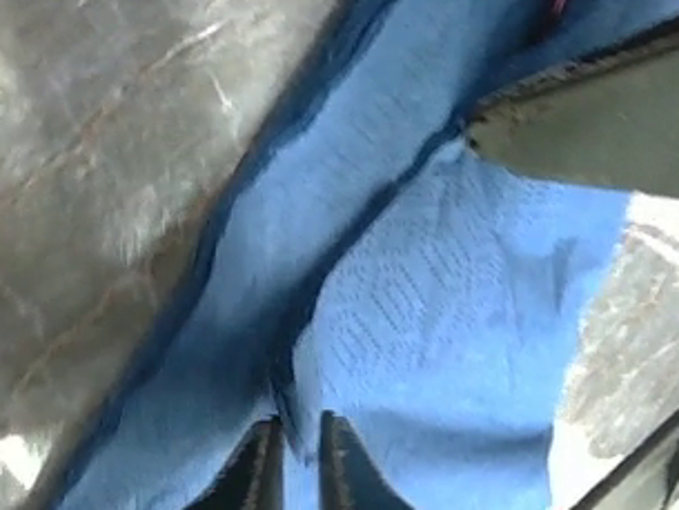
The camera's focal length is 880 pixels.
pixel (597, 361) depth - 11 inches
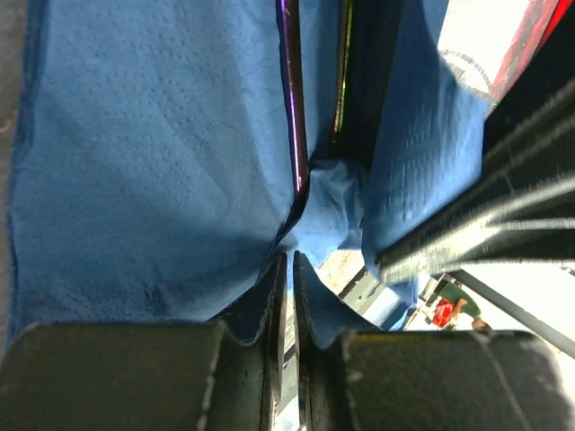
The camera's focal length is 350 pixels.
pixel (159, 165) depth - 3 inches
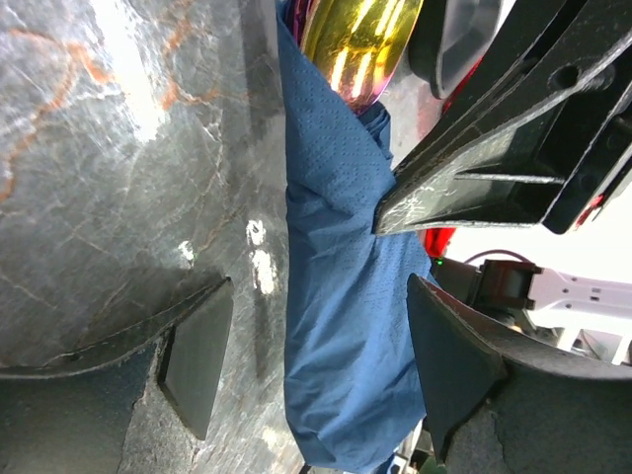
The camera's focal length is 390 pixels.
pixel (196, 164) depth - 5 inches
